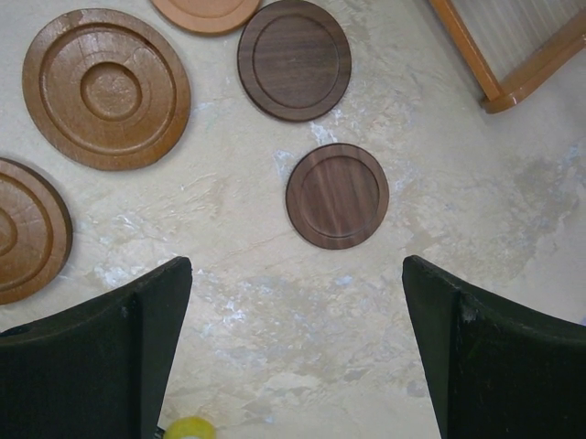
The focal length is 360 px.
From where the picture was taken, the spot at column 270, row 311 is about 31.7 centimeters away.
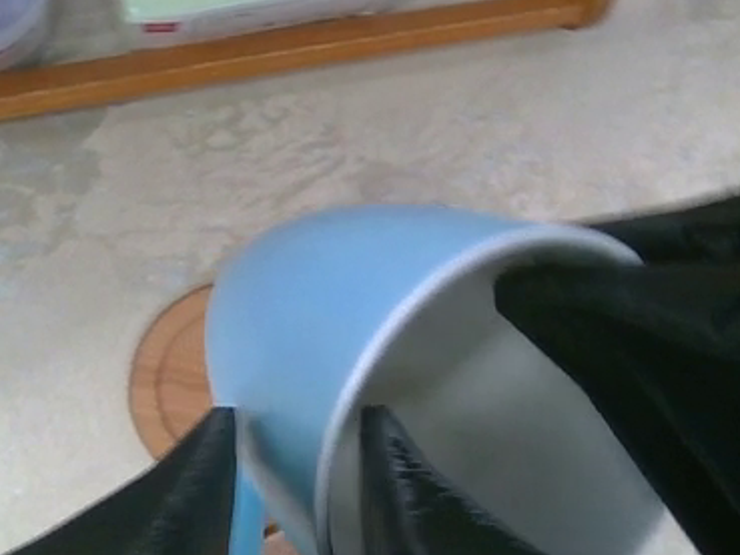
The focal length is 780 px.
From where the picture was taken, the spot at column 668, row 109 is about 41.1 centimeters away.
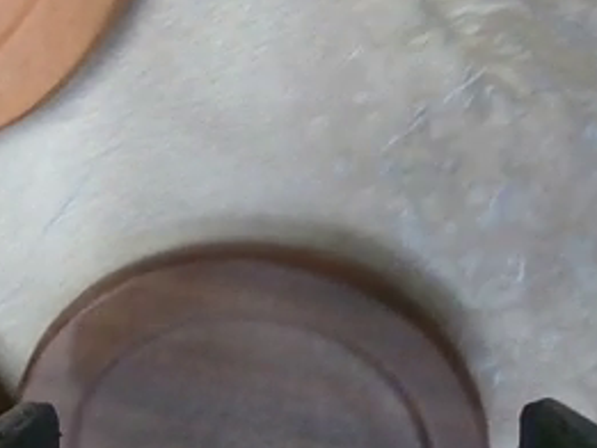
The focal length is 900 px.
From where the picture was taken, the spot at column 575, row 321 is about 16.4 centimeters away.
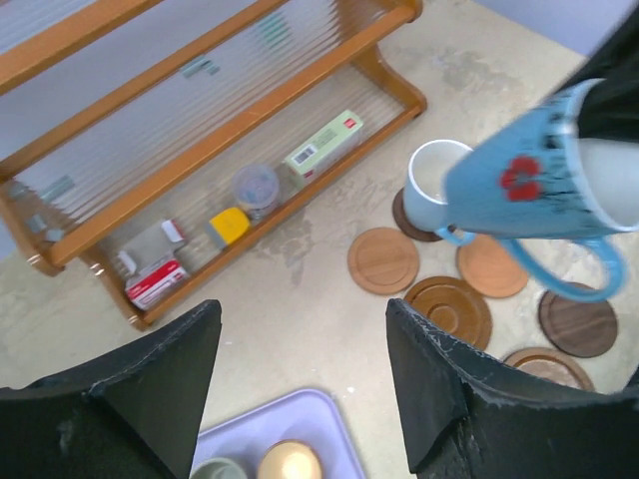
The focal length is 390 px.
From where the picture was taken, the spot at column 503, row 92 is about 59.2 centimeters away.
